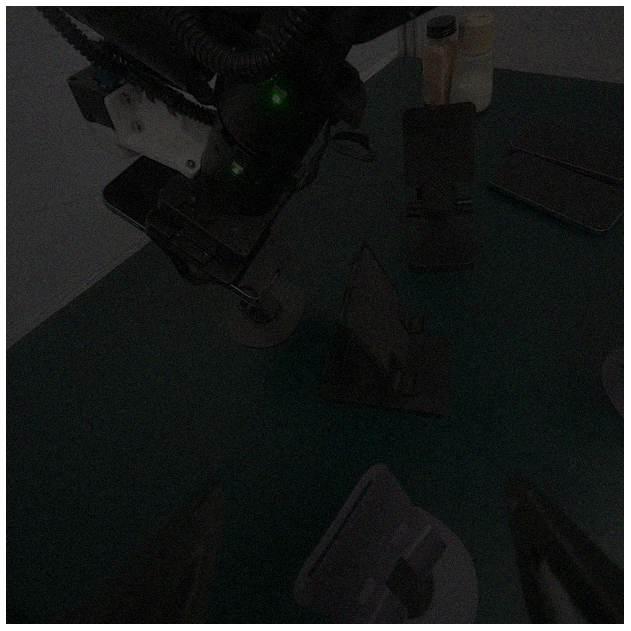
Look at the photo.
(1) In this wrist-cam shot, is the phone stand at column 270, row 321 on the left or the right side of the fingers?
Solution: left
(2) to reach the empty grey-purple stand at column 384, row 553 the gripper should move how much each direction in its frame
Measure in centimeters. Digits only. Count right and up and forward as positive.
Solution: [+1.2, -9.8, +4.2]
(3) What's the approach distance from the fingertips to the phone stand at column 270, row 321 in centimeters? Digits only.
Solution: 26.1
